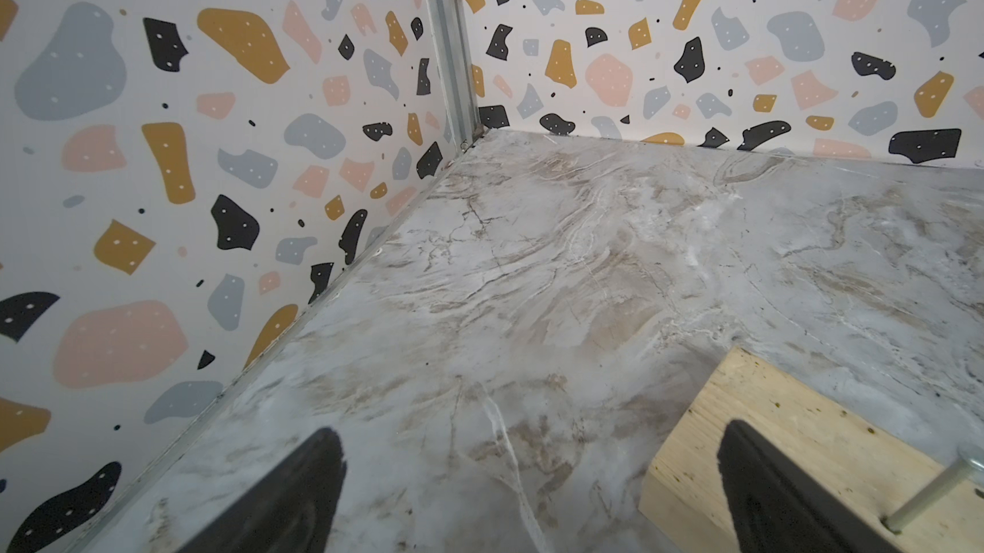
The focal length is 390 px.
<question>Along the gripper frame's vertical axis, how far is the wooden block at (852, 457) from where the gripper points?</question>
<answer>0.060m down</answer>
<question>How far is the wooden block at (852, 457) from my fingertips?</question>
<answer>0.147m</answer>
